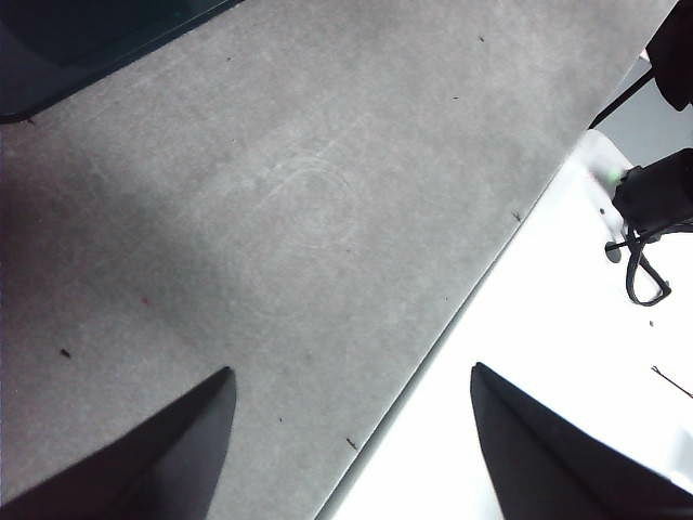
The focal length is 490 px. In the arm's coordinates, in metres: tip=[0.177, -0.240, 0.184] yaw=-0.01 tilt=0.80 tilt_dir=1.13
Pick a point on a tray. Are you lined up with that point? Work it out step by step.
Tray: at (66, 42)
Where the gripper would land, going straight down: (237, 413)
Gap right in the image ~ -0.112 m
Gap up in the image ~ 0.194 m
Image right, in the arm's axes = (cos(yaw), sin(yaw)) = (cos(-0.01), sin(-0.01)) = (1.000, -0.010)
Image up, in the arm's axes = (-sin(yaw), cos(yaw)) = (0.010, 1.000)
Move = gap right * image right + gap up * image up = -0.112 * (1.000, -0.010) + 0.194 * (0.010, 1.000) = (-0.110, 0.195) m
New position = tip + move = (0.177, -0.240) + (-0.110, 0.195) = (0.067, -0.045) m
Distance to move = sqrt((-0.110)**2 + 0.195**2) = 0.224 m
Lined up (within 0.02 m)? 0.224 >= 0.02, so no
